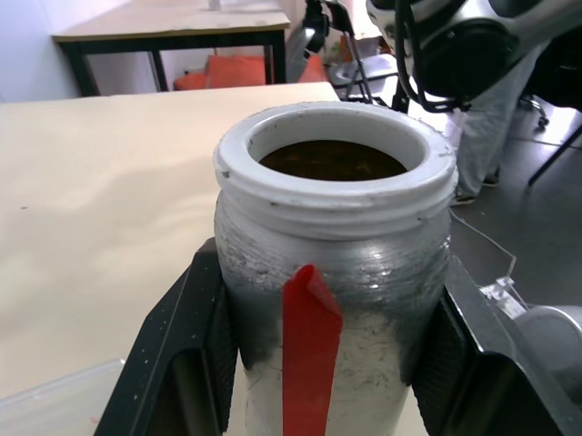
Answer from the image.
Which lies at the greater depth: the spot at pixel (379, 357) or the spot at pixel (435, 29)? The spot at pixel (435, 29)
Which lies at the greater depth: the spot at pixel (205, 290) or the spot at pixel (474, 44)? The spot at pixel (474, 44)
Which lies at the greater depth: the spot at pixel (541, 21) or the spot at pixel (427, 403)? The spot at pixel (541, 21)
In the actual world, the spot at pixel (541, 21) is how far from the spot at pixel (205, 290) in mm? 290 mm
So how far away from us is the spot at pixel (318, 173) in this picture in mm? 79 mm
Between the spot at pixel (435, 29) and the spot at pixel (379, 357), what's the distance in mm? 255 mm
Distance of the spot at pixel (474, 44) relative to the spot at pixel (427, 403) in mm? 259 mm
